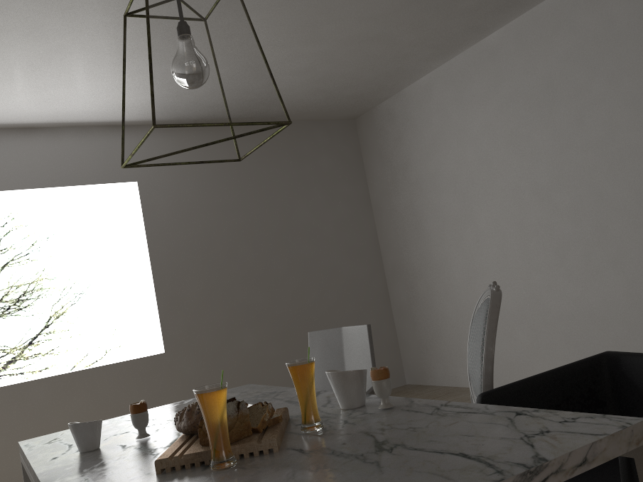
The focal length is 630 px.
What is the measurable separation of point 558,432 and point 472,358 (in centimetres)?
91

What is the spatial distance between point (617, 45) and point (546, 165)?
801mm

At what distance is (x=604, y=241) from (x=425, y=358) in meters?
1.99

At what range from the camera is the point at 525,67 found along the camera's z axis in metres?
3.95

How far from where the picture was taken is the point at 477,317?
78.2 inches

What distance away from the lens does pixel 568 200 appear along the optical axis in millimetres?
3793

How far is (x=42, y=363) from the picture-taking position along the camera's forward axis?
4476 mm

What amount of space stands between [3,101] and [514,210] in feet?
10.7

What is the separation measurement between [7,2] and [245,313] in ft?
9.06

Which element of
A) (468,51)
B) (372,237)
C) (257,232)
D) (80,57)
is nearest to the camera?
(80,57)

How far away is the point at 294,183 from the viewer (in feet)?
17.2

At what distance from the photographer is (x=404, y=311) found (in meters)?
5.34

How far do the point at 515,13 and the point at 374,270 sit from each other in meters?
2.41

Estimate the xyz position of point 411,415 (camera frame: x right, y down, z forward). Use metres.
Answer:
(0.20, 0.40, 1.43)

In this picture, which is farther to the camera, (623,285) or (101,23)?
(623,285)

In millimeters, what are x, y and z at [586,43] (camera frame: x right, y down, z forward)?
(1501, -1119, 3565)

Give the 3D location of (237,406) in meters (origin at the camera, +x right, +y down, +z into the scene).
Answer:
(-0.18, 0.36, 1.39)

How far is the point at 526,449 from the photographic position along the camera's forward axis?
1.02 m

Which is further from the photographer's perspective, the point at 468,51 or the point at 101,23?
the point at 468,51

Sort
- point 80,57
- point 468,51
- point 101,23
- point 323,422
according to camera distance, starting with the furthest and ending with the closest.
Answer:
point 468,51
point 80,57
point 101,23
point 323,422

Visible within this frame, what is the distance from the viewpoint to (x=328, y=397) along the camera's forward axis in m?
1.89

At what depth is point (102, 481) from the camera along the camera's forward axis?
1.35 m

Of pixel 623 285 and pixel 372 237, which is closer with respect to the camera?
pixel 623 285
